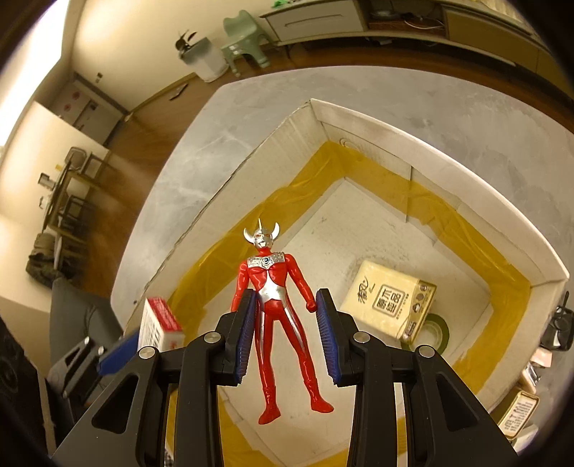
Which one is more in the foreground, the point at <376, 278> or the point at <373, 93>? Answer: The point at <376, 278>
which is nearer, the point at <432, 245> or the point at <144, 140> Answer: The point at <432, 245>
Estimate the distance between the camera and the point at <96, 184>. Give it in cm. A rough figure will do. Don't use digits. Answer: Two hundred eighty-eight centimetres
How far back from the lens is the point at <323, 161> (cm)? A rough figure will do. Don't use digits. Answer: Twenty centimetres
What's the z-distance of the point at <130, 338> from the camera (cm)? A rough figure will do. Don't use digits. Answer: Twelve centimetres
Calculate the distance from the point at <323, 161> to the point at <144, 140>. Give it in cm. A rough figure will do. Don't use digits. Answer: Two hundred seventy-four centimetres
